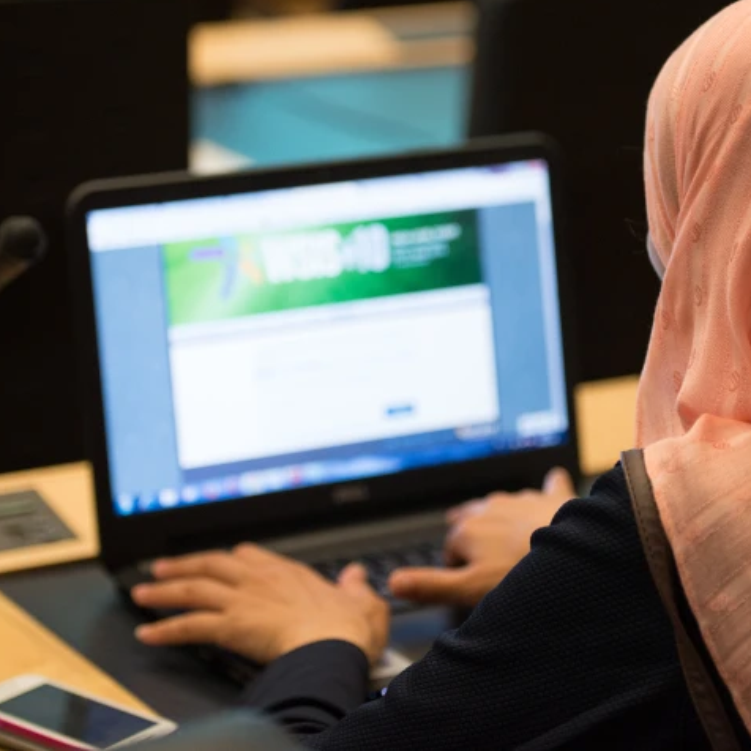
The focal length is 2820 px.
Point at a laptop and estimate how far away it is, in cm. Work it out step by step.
Position in the image: (319, 355)
Endpoints: (87, 407), (560, 298)
Size in the image = sqrt((560 - 87)^2 + (407 - 298)^2) = 485 px
Actual size ≈ 37.5 cm
Depth = focal length * actual size / size in the image = 2820 * 37.5 / 485 = 218.0 cm
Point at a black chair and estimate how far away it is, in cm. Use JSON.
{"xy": [601, 89], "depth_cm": 273.9}
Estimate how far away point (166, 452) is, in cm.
213.6
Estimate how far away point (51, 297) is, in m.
2.755
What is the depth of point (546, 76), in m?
2.694
